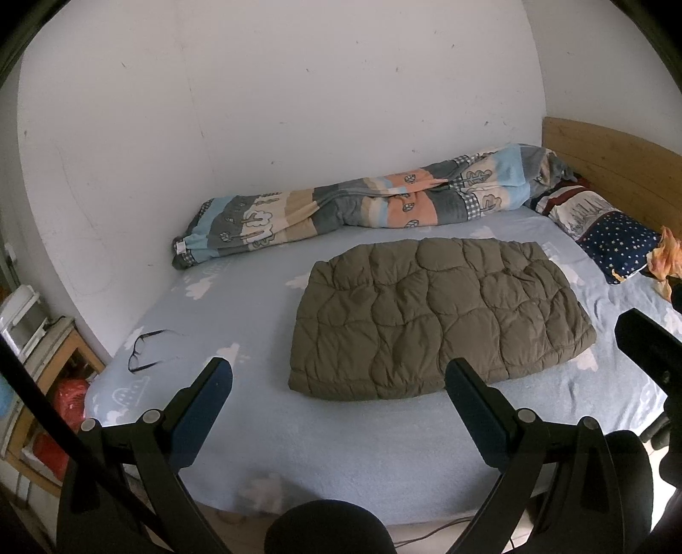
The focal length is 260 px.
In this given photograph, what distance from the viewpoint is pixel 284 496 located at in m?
0.268

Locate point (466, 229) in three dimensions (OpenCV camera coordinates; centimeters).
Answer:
(42.5, -18.8, 79.9)

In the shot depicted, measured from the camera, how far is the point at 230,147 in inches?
46.70

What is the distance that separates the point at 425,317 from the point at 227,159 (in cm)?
134.8

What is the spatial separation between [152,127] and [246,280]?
81.5 cm

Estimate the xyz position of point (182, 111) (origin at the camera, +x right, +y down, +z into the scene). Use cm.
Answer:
(-79.2, -87.4, 92.0)

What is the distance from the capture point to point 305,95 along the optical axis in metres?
1.036

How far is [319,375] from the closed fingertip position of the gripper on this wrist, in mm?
248

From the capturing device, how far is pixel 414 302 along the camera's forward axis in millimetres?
403

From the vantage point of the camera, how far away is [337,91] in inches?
40.18

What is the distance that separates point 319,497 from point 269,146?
1.407 meters

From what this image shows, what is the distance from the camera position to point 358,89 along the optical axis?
1.010 metres

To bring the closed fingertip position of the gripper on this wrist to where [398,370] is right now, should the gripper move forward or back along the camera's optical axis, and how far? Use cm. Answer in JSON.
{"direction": "forward", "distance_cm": 21.1}

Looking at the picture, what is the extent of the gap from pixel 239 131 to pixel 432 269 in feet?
4.121

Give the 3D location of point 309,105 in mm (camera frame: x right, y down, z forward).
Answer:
(-152, -881, 1066)

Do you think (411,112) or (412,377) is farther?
(411,112)

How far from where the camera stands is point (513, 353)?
310 millimetres

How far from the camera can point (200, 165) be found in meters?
1.146

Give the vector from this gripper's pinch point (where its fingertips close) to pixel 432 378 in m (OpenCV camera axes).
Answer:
(0.126, 0.092, 0.196)

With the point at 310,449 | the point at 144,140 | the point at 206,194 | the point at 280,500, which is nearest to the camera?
the point at 280,500

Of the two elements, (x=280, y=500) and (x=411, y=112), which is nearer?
(x=280, y=500)

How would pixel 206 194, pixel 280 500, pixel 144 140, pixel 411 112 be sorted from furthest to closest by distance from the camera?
pixel 206 194 > pixel 411 112 > pixel 144 140 > pixel 280 500

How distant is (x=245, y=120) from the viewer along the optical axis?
43.44 inches

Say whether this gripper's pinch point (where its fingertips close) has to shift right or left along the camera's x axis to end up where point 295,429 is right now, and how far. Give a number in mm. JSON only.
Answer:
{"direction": "left", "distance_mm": 69}

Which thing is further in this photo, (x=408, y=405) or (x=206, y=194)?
(x=206, y=194)

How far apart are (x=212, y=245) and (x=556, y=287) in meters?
1.066

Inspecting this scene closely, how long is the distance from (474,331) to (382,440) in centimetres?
20.5
